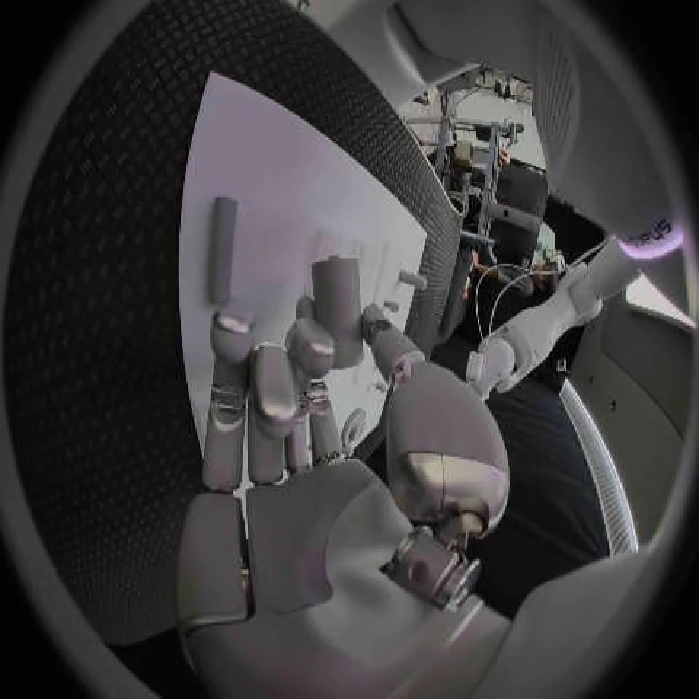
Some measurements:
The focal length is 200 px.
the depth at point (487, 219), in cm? 94.6
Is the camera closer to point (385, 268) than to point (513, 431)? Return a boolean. true
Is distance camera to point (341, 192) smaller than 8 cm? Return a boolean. false
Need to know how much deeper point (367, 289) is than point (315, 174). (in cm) 10.8
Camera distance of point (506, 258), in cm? 99.1
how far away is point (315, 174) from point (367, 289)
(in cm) 13.2
